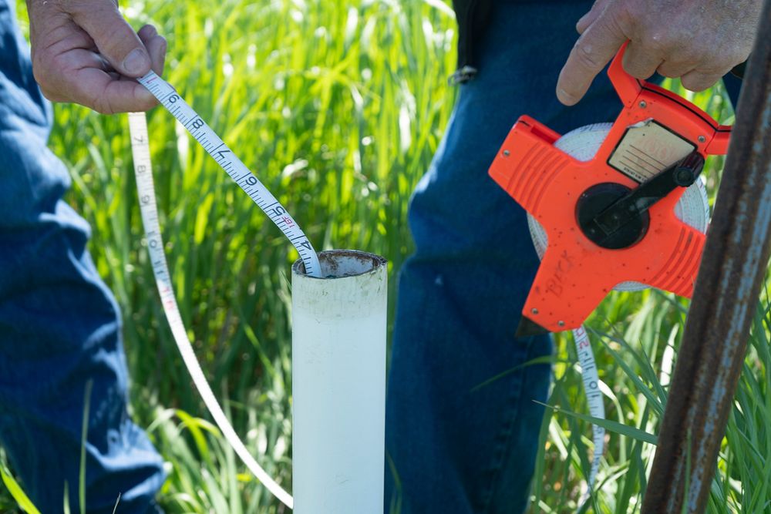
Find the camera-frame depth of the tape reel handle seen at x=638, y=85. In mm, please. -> It's about 1119 millimetres away.
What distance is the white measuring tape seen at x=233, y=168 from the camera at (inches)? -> The camera is 38.6 inches from the white measuring tape seen at x=233, y=168.
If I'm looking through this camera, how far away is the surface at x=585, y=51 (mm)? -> Maybe 1097 millimetres.
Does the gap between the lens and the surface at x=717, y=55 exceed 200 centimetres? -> no
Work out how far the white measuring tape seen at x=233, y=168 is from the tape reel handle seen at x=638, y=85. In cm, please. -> Just about 35.6 centimetres.
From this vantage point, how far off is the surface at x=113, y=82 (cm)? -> 111.9 centimetres or so.
